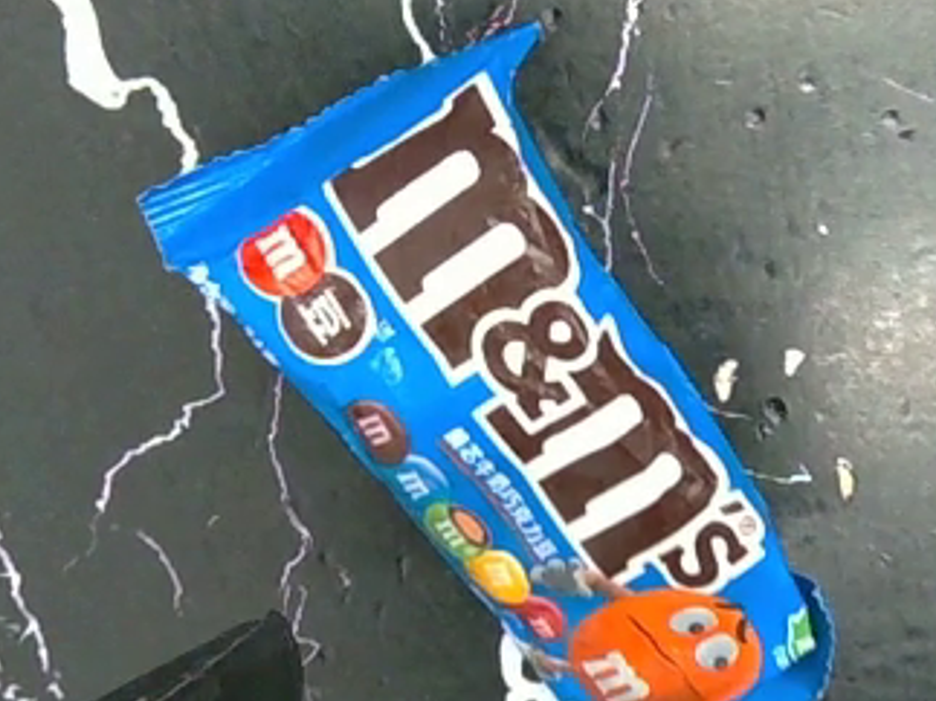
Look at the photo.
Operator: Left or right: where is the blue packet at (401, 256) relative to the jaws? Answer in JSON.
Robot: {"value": "left"}
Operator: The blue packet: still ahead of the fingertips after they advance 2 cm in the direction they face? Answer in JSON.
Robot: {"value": true}
